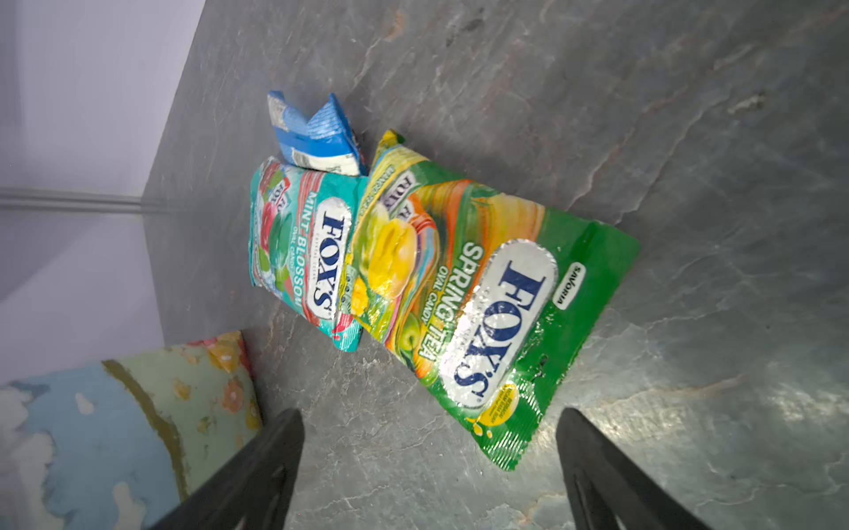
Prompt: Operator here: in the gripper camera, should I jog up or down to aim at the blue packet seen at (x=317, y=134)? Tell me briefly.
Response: Up in the wrist-cam view.

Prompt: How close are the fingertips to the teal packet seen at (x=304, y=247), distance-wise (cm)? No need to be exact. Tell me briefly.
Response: 20 centimetres away.

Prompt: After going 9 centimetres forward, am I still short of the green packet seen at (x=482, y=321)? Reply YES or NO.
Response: NO

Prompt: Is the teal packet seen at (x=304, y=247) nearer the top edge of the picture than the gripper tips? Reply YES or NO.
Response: YES.

